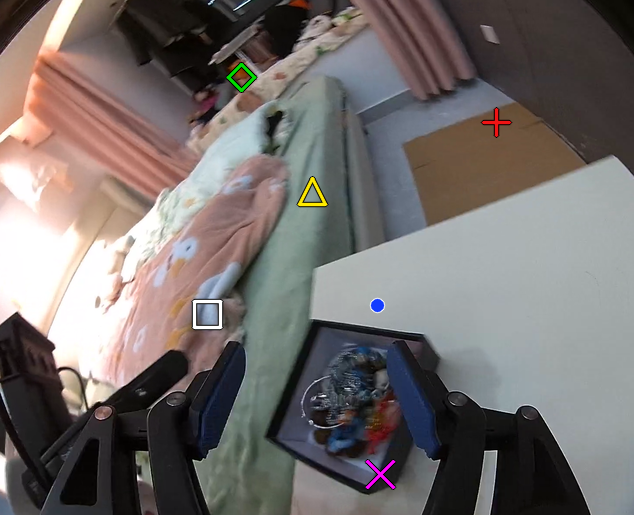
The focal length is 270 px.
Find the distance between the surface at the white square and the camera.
379 millimeters.
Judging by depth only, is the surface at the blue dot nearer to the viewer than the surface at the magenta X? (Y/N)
N.
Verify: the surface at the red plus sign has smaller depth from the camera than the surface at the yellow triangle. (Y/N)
N.
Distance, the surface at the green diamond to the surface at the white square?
1683 millimeters.
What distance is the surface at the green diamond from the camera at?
1427 millimeters.
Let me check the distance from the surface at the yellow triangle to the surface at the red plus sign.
1000 millimeters.
